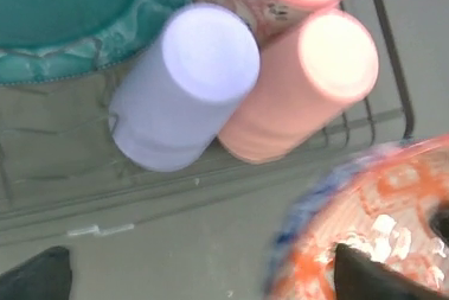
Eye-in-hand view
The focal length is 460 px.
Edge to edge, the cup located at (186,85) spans 6.5cm.
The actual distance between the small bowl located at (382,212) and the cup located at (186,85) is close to 13.0cm.
